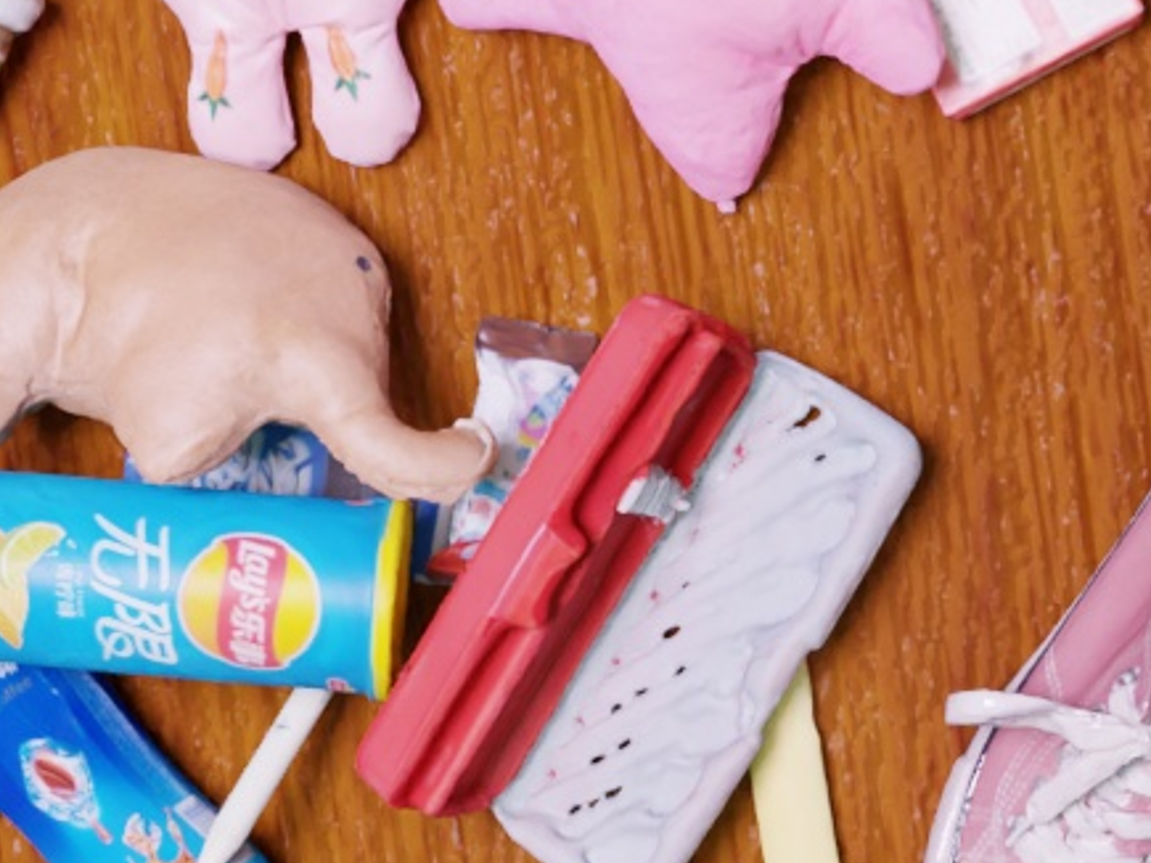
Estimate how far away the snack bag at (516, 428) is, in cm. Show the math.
Opposite edges: (556, 327), (425, 578)
Physical size ~ 10.2 cm
Apparent size = sqrt((556 - 425)**2 + (578 - 327)**2) = 283 px
Focal length ~ 2430 px
Depth = focal length * physical size / apparent size = 2430 * 10.2 / 283 = 87.6 cm
